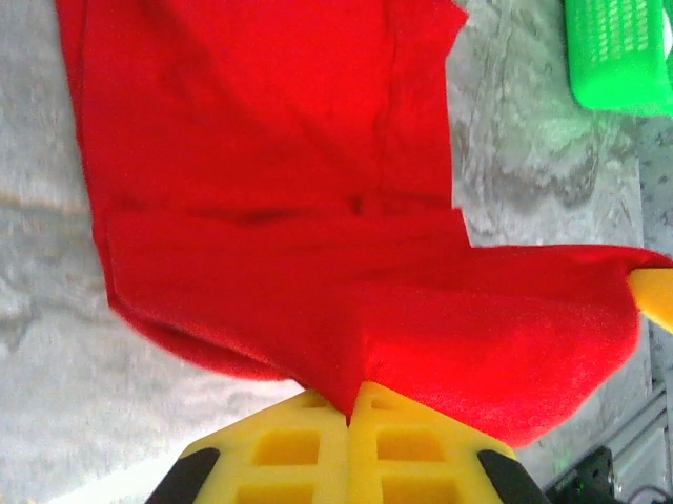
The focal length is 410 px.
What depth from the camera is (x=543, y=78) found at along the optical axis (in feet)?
1.416

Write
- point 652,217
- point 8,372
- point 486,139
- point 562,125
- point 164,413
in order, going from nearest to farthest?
point 8,372
point 164,413
point 486,139
point 562,125
point 652,217

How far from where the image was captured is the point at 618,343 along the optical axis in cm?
17.0

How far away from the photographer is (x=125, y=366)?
202 mm

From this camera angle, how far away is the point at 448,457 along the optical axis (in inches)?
2.42

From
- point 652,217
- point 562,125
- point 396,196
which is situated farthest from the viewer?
point 652,217

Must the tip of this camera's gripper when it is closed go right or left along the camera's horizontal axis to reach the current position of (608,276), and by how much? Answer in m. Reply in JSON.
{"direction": "right", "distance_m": 0.133}

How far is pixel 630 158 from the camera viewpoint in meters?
0.560

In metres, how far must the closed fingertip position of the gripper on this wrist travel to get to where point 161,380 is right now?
0.155

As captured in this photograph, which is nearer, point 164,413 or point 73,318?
point 73,318

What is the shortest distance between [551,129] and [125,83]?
0.413 m

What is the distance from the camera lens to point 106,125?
0.630ft

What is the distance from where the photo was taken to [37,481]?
0.597 ft

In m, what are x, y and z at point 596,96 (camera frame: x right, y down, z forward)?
(0.274, -0.168, 0.438)

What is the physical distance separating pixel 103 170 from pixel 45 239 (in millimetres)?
40

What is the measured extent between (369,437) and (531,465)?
43.3 centimetres

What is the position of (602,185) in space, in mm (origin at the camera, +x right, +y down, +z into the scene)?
(325, -84, 510)

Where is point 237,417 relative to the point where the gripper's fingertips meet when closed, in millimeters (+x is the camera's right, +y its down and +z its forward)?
(-61, 59, 142)

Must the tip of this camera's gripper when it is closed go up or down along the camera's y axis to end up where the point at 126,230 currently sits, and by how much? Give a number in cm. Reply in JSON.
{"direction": "up", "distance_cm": 4.5}

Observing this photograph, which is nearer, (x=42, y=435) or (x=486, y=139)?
(x=42, y=435)

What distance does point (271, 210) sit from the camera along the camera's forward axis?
0.775 ft

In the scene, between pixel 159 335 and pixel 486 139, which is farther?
pixel 486 139

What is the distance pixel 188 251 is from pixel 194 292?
2.6cm

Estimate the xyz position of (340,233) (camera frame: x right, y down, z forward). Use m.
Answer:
(-0.001, -0.012, 0.255)

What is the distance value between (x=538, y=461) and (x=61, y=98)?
0.495m

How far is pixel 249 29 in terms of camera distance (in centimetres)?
22.9

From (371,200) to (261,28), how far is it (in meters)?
0.123
